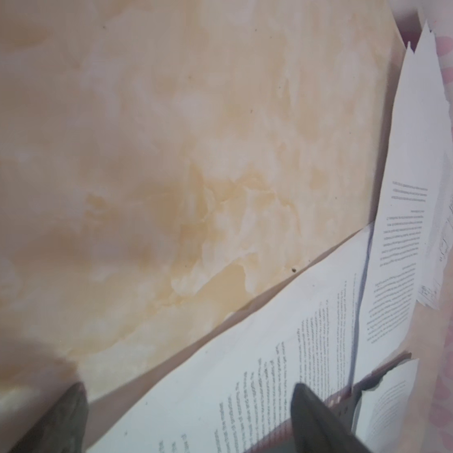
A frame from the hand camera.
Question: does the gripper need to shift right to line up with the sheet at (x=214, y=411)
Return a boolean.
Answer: True

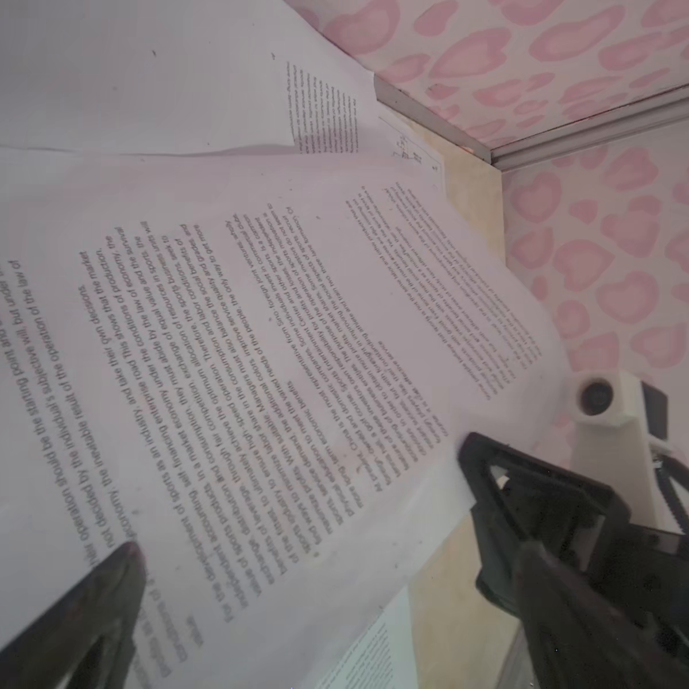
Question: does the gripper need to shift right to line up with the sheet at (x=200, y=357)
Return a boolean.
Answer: False

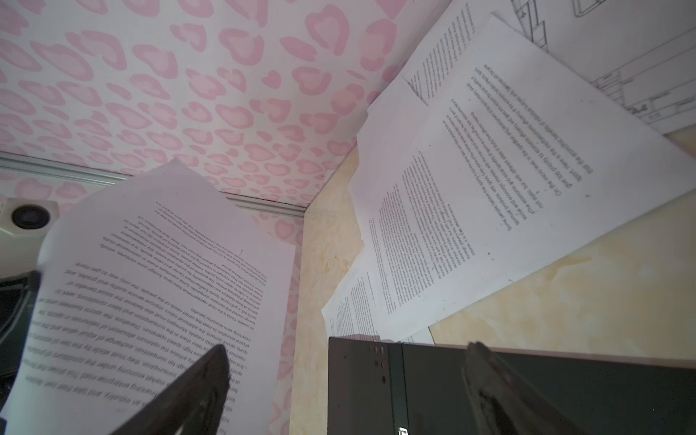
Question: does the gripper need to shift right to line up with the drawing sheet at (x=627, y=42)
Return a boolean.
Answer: True

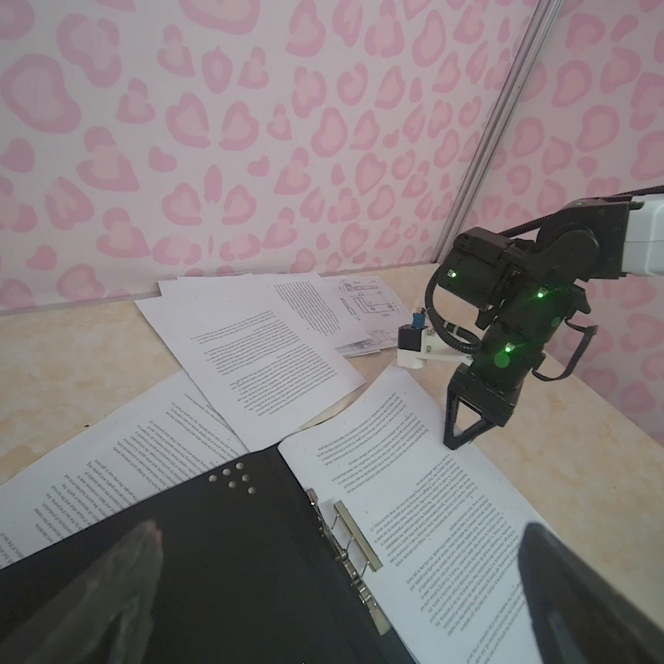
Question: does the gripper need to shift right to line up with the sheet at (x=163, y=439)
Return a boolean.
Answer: False

